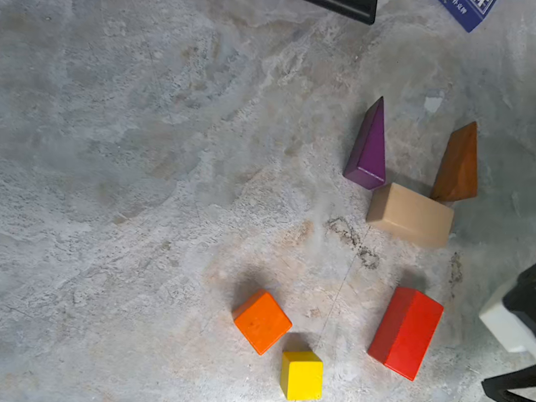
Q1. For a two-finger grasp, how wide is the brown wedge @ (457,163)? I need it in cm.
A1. 3.1 centimetres

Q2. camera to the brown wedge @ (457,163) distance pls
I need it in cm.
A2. 27.6 centimetres

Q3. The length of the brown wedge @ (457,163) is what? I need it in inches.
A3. 2.6 inches

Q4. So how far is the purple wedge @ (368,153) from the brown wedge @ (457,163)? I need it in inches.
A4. 3.3 inches

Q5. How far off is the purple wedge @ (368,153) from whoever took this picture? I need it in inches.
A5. 9.7 inches

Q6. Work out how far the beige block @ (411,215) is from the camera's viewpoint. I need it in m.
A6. 0.255 metres

